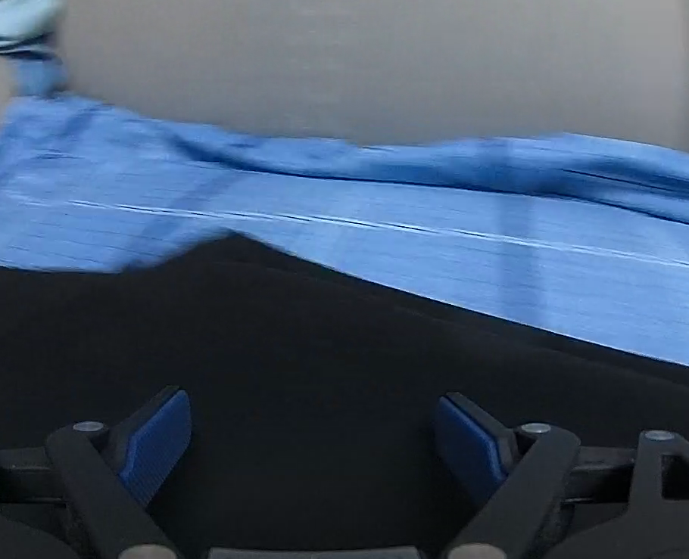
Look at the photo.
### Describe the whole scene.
A gripper with blue-padded fingers is held over a black piece of fabric that fills the lower part of the view. Behind it lies a wrinkled blue cloth with a pale line running across it, and a plain greyish surface rises at the back. A bit of light teal material shows in the top left corner.

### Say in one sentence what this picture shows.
It shows a gripper's open fingers in front of black fabric lying on a rumpled blue cloth, with a plain greyish surface behind.

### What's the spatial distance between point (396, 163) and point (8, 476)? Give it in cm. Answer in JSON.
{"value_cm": 36.3}

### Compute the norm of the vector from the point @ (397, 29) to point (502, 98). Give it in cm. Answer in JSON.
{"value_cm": 10.3}

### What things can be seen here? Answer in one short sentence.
A black cloth, a blue cloth with a pale line across it, a plain greyish surface, a bit of light teal material in a corner, and the gripper's two fingers with blue pads.

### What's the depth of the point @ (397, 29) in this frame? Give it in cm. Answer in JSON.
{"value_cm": 43.1}

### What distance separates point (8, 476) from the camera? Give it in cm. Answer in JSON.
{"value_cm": 7.7}

